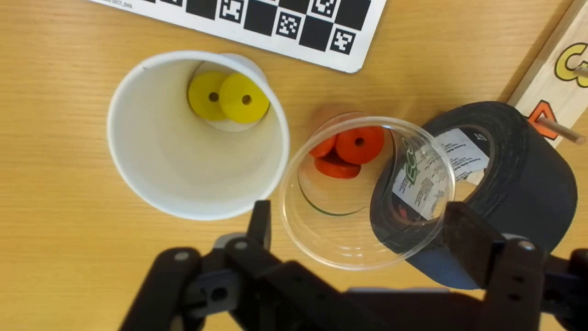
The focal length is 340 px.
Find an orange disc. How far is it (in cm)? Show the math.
Pixel: (360, 141)
Edge pixels: (334, 147), (383, 144)
Size in pixels = √((383 − 334)² + (147 − 144)²) = 49 px
Real size ≈ 3.8 cm
Depth = focal length × real size / size in pixels = 340 × 3.8 / 49 = 26.4 cm
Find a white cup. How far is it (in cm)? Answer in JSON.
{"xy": [199, 169], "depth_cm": 22.1}
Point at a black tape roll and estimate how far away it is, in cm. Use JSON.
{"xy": [523, 198], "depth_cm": 17.8}
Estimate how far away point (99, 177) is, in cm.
29.4
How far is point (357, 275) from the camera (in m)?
0.353
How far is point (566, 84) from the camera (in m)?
0.254
